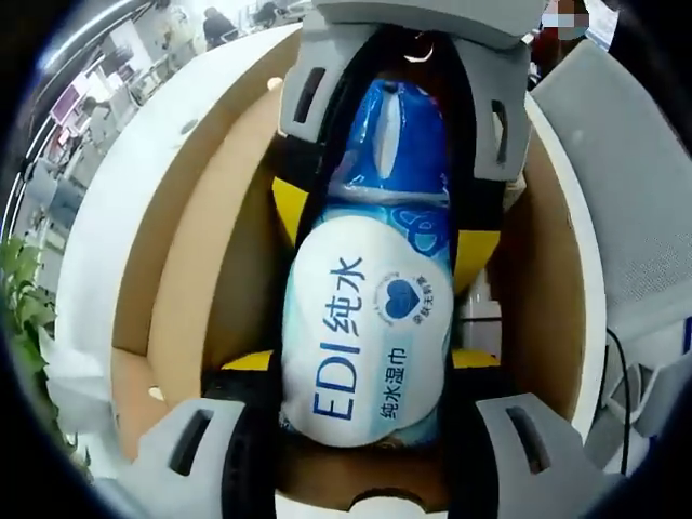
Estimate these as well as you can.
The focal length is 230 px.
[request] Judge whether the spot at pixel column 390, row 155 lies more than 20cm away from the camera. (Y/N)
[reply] N
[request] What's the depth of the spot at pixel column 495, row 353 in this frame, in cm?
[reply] 11.0cm or so.
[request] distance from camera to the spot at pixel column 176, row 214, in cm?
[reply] It's 17.2cm away.
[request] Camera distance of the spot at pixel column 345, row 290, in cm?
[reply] I'd estimate 9.4cm.
